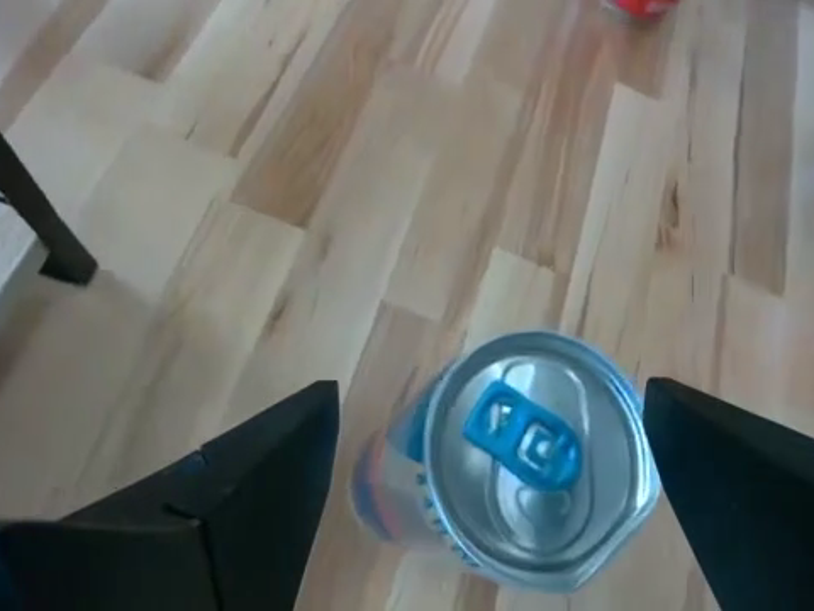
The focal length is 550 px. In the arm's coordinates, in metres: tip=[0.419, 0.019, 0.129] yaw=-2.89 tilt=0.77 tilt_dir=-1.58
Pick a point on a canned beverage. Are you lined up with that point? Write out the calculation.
Canned beverage: pixel (504, 477)
Where the gripper would land if it went straight down: (490, 410)
Gap right in the image ≈ 0.003 m
Gap up in the image ≈ -0.012 m
Image right, in the arm's axes = (cos(yaw), sin(yaw)) = (cos(-2.89), sin(-2.89)) = (-0.969, -0.249)
Image up, in the arm's axes = (-sin(yaw), cos(yaw)) = (0.249, -0.969)
Move = gap right × image right + gap up × image up = 0.003 × (-0.969, -0.249) + (-0.012) × (0.249, -0.969) = (-0.006, 0.011) m
Target = tip + move = (0.419, 0.019) + (-0.006, 0.011) = (0.413, 0.030) m
Length of the move = √((-0.006)² + 0.011²) = 0.013 m
Lined up (within 0.02 m)? 0.013 < 0.02, so yes
